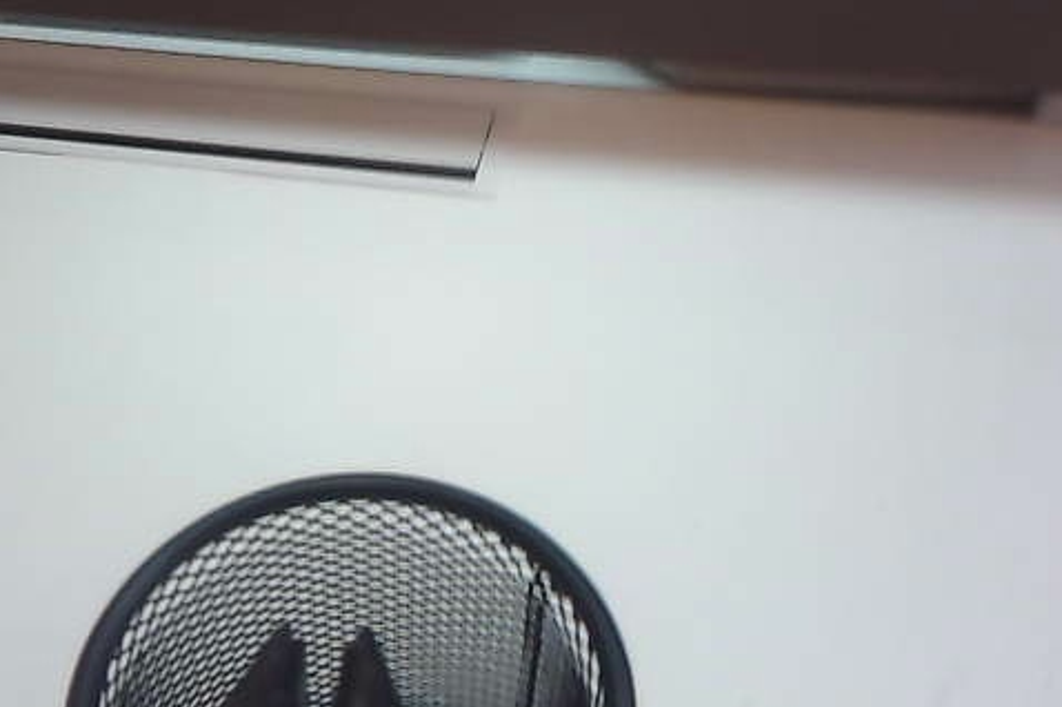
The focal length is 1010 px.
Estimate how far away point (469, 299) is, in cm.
40.8
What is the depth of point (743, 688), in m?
0.26
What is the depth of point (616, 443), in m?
0.34
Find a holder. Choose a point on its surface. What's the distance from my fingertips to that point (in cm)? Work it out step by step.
Where the fingertips would meet: at (327, 670), depth ≈ 9.6 cm
Holder: at (576, 639), depth ≈ 16.3 cm
Forward = object depth - fingertip depth = 16.3 - 9.6 = 6.7 cm
Right of the fingertips ≈ 3.4 cm
Down from the fingertips ≈ 2.1 cm
Total distance = sqrt(forward^2 + right^2 + down^2) = sqrt(6.7^2 + 3.4^2 + 2.1^2) = 7.8 cm
